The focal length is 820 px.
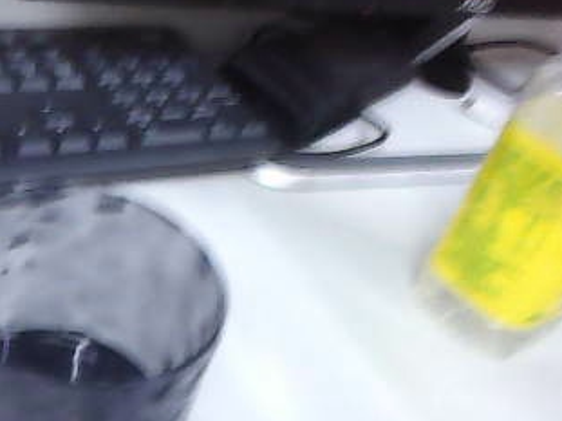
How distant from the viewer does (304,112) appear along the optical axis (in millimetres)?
465

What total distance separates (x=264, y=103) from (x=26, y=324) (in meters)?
0.25

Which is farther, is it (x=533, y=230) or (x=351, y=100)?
(x=351, y=100)

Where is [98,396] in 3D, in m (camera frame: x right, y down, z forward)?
(-0.040, 0.041, 0.175)

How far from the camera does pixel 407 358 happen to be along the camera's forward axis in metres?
0.36

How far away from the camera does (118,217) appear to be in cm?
23.4

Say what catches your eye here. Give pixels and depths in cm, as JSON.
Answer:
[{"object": "cup", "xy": [65, 391], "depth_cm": 17.2}]

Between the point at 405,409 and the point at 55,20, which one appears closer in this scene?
the point at 405,409

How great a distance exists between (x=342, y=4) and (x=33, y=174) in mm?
198

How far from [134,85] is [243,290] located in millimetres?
137

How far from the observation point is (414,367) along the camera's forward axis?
0.36m

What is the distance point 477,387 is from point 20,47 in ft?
0.94

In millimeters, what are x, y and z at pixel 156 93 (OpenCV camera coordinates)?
(-66, -63, 434)

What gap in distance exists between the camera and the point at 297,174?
0.45 metres

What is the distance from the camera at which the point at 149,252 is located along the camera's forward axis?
23.5cm

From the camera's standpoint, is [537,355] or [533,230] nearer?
[533,230]

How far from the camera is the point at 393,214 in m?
0.46

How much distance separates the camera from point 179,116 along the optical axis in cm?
42.2
